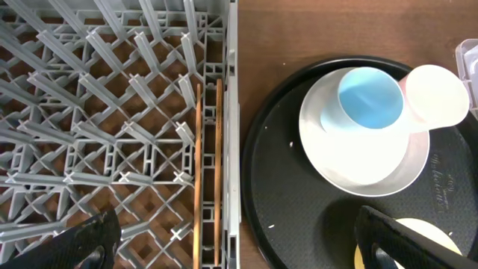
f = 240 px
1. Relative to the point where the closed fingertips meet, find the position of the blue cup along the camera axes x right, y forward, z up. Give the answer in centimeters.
(16.0, 21.3, 6.9)
